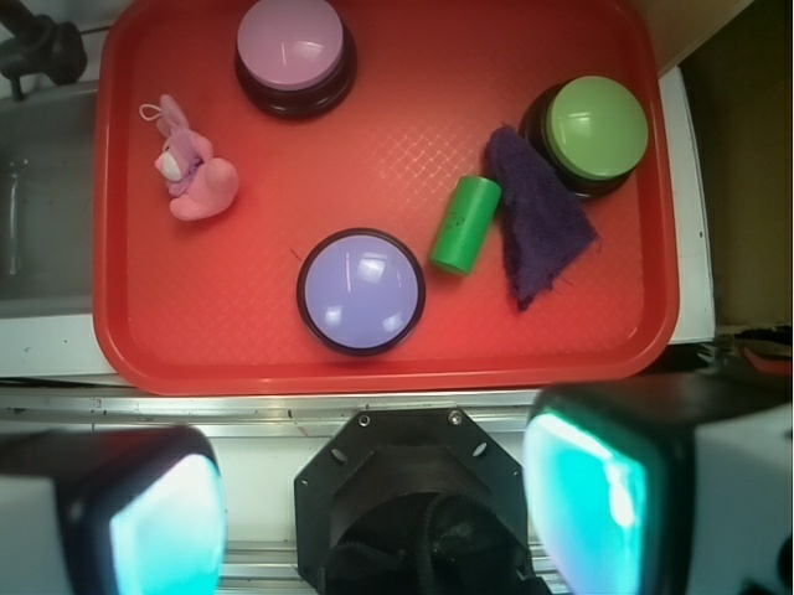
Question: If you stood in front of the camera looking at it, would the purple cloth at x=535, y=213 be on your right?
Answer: No.

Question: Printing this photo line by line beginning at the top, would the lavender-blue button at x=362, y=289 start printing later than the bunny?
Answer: Yes.

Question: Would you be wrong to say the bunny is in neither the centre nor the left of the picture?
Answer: Yes.

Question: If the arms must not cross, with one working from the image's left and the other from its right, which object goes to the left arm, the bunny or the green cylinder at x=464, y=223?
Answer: The bunny.

